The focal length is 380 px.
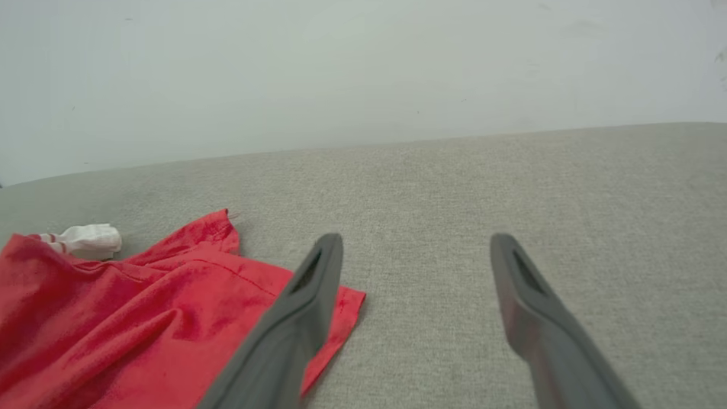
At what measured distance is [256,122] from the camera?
2.158ft

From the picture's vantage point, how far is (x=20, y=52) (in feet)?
2.22

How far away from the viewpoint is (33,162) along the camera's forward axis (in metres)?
0.84

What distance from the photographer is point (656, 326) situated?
17.8cm

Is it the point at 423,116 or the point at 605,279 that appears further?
the point at 423,116

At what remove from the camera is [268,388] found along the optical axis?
0.212ft

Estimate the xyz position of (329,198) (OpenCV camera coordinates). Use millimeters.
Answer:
(-30, -6, 344)

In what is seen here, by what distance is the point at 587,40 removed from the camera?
0.47 metres

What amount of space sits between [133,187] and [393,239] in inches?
13.58

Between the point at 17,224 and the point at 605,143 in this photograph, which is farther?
the point at 17,224

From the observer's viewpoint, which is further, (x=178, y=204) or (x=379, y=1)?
(x=379, y=1)

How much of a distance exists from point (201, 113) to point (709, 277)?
704 millimetres

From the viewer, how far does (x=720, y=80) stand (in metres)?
0.45

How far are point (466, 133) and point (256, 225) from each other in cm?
38.2

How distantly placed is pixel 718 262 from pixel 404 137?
46.4 cm

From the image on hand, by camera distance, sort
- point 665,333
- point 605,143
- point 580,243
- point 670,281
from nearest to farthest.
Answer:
point 665,333 → point 670,281 → point 580,243 → point 605,143

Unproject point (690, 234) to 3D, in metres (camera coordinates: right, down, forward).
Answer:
(0.222, 0.020, 0.222)

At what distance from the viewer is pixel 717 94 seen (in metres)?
0.46

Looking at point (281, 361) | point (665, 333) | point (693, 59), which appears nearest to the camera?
point (281, 361)

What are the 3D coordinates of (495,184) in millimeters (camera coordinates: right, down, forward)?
(114, -18, 311)

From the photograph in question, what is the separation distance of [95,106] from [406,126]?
552mm

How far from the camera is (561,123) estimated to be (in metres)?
0.54

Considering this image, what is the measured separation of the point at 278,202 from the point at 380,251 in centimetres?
12.9
